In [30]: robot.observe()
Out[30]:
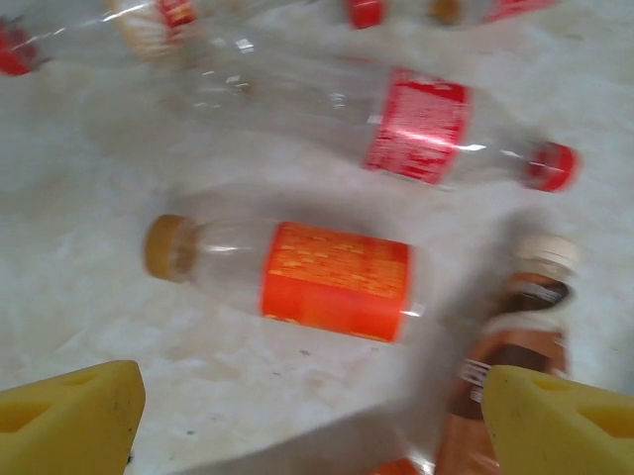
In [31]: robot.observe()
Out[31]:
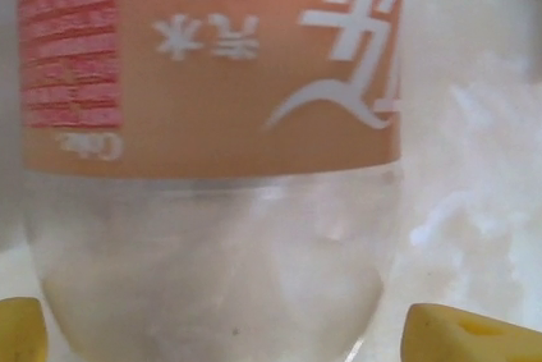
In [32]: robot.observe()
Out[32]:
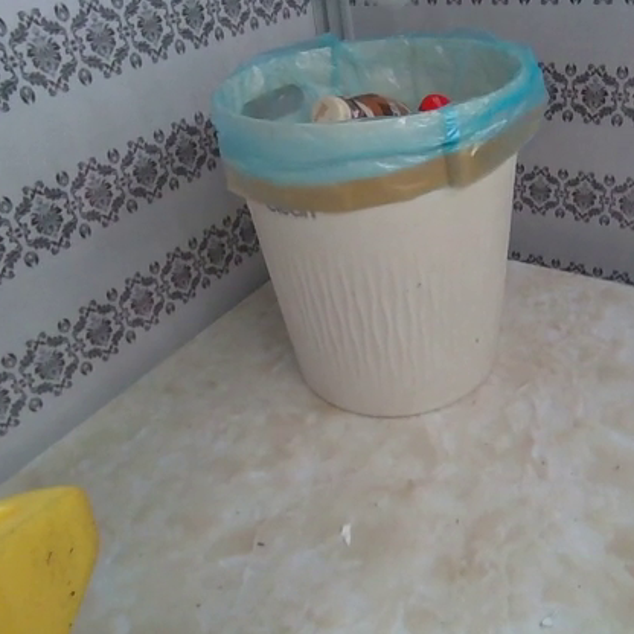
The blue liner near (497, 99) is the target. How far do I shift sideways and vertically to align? Right: 7.5 centimetres and up: 1.5 centimetres
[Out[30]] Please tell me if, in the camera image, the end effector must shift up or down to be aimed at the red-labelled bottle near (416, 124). Up
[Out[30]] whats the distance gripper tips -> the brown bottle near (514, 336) 16.8 centimetres
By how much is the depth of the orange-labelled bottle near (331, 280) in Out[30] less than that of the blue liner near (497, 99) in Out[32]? 22.7 centimetres
